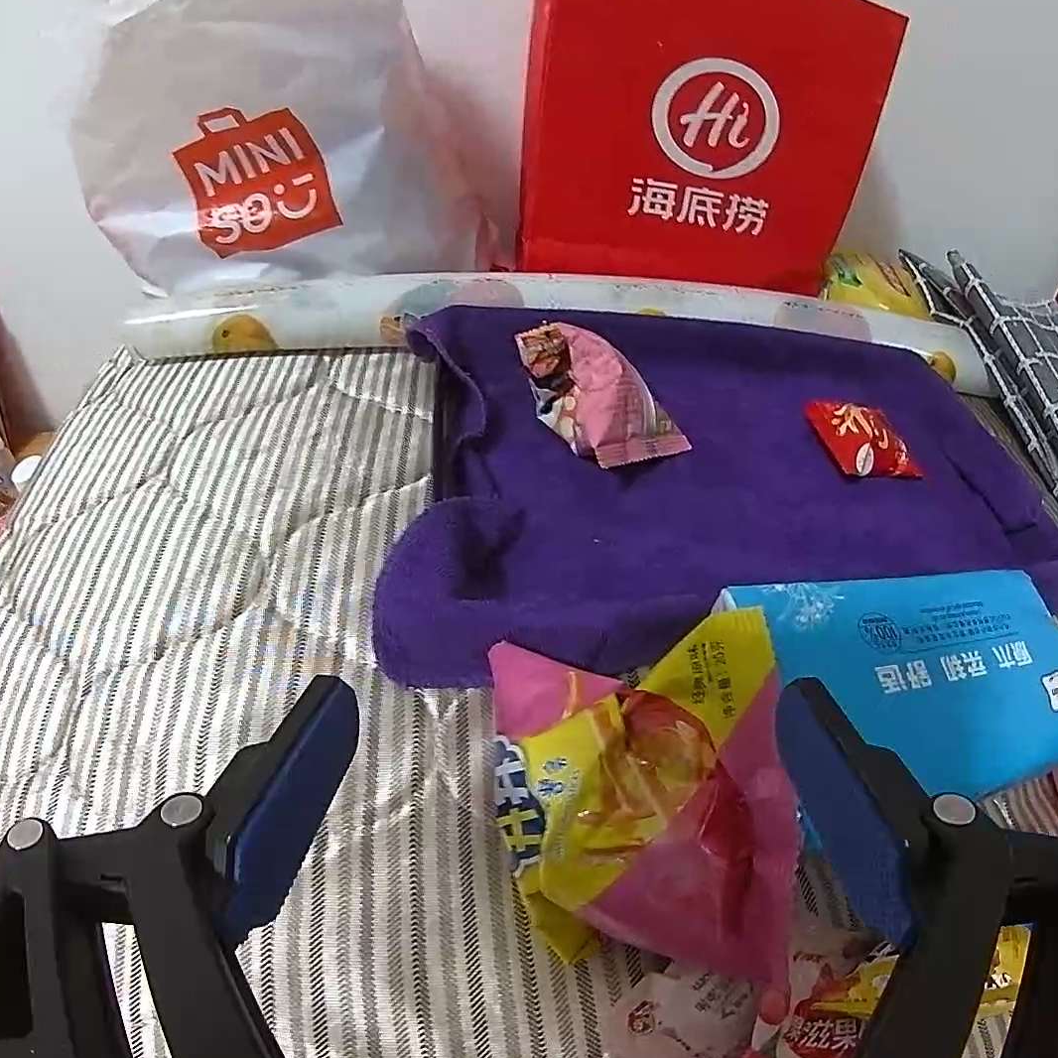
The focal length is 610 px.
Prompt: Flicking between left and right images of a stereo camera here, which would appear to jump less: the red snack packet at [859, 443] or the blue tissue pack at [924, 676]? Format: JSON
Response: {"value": "the red snack packet"}

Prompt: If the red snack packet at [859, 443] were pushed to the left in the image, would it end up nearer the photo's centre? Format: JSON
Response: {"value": "yes"}

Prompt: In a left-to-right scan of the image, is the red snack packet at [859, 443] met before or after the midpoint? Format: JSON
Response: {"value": "after"}

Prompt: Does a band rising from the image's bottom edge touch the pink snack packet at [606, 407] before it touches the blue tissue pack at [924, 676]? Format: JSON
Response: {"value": "no"}

